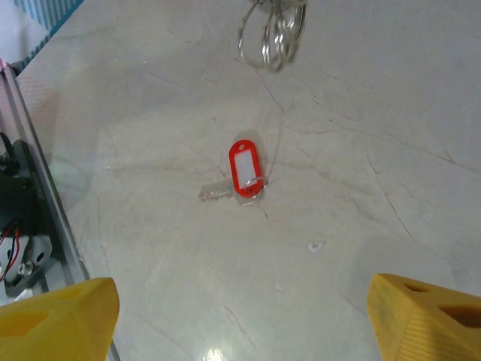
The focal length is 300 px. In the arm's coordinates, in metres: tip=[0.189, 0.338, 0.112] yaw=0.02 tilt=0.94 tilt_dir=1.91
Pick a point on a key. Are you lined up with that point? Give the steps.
Key: pixel (246, 168)
Spot straight below the gripper: (308, 301)
Error right in the image ≈ -0.035 m
Error up in the image ≈ 0.094 m
Image right, in the arm's axes = (cos(yaw), sin(yaw)) = (cos(0.02), sin(0.02)) = (1.000, 0.020)
Image up, in the arm's axes = (-sin(yaw), cos(yaw)) = (-0.020, 1.000)
Move = error right × image right + error up × image up = -0.035 × (1.000, 0.020) + 0.094 × (-0.020, 1.000) = (-0.037, 0.093) m
Target = tip + move = (0.189, 0.338) + (-0.037, 0.093) = (0.152, 0.431) m
Distance to move = √((-0.037)² + 0.093²) = 0.100 m
Lined up (within 0.02 m)? 0.100 ≥ 0.02, so no
